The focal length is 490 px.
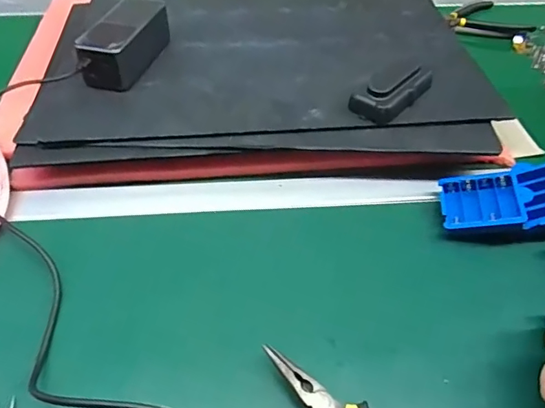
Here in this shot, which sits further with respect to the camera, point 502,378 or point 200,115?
point 200,115

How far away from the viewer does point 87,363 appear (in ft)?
1.21

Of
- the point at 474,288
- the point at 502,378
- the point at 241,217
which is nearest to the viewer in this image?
the point at 502,378

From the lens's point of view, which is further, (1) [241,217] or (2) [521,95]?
(2) [521,95]

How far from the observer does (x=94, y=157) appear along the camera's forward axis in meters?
0.48

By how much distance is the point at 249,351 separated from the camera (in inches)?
15.26

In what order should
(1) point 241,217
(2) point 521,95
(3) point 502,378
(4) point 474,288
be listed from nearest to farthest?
(3) point 502,378
(4) point 474,288
(1) point 241,217
(2) point 521,95

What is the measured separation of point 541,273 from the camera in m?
0.42

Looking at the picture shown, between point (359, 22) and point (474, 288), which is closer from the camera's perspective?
point (474, 288)

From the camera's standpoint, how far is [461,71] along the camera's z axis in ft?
1.82

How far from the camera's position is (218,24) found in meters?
0.64

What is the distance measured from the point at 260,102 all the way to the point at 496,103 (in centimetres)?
25.1

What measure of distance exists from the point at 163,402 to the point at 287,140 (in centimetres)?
26.2

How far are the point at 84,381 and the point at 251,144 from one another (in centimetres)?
25.8

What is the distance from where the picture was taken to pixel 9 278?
1.366ft

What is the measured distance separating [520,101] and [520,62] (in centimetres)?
9.1

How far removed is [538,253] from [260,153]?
0.897ft

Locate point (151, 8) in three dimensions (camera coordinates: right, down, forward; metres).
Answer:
(-0.141, -0.229, 0.575)

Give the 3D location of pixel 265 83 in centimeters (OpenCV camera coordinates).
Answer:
(-0.8, -13.2, 53.9)

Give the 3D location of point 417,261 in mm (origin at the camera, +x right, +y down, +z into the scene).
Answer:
(132, 52, 444)

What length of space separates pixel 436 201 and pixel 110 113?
33.8 cm

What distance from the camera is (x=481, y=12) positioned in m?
0.75

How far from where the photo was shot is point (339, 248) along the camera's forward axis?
45.7 cm
